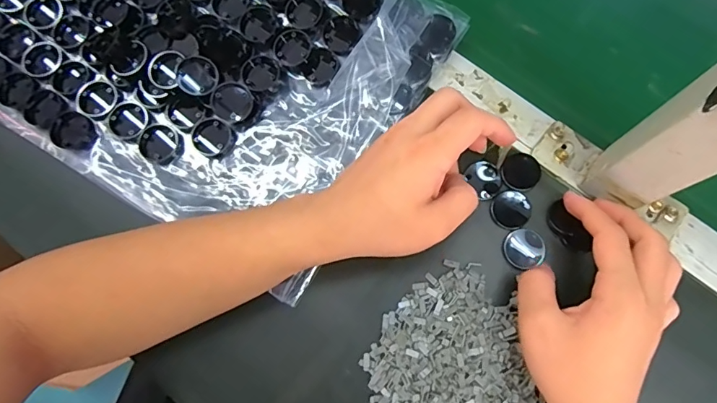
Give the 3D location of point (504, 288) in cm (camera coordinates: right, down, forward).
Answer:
(10.9, 6.5, 34.0)

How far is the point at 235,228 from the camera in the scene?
12.26 inches

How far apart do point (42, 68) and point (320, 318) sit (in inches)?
11.96

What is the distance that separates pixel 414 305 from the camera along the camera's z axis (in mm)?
342

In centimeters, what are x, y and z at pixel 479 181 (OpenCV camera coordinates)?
(9.4, -1.6, 35.3)

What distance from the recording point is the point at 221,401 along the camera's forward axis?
1.136ft

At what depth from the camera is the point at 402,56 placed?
1.157 feet

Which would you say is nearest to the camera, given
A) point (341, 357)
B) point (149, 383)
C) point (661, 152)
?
point (661, 152)

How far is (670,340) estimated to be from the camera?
0.331 m

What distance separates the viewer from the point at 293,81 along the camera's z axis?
0.378m

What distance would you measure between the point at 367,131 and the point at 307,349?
17.1 centimetres

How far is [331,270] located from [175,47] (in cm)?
21.5

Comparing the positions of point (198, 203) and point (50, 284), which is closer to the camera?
point (50, 284)

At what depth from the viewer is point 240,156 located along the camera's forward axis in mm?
368

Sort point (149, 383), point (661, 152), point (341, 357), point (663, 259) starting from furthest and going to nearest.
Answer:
point (149, 383)
point (341, 357)
point (663, 259)
point (661, 152)

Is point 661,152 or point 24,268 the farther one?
point 24,268

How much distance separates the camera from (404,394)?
328 mm

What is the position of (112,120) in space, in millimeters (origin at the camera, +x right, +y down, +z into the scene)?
(-193, -64, 378)

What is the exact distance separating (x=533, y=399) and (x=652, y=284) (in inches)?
4.43

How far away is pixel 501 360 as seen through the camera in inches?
12.63

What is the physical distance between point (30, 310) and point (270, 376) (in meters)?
0.156

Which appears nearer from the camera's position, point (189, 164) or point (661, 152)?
point (661, 152)

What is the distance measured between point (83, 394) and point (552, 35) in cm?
117.8
